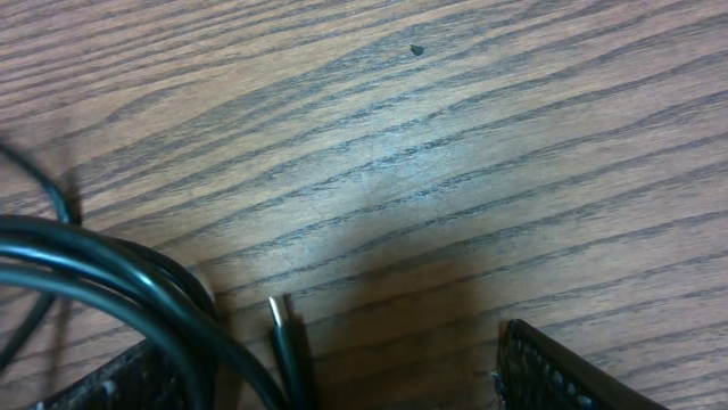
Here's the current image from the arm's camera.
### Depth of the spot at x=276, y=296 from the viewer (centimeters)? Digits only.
10.5

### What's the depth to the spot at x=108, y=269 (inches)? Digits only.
3.1

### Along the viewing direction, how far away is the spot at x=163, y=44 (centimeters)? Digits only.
11.8

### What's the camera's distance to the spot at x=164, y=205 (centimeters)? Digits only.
11.2

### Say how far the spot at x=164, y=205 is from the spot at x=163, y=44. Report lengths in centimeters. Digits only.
5.2

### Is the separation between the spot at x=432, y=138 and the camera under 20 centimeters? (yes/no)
yes

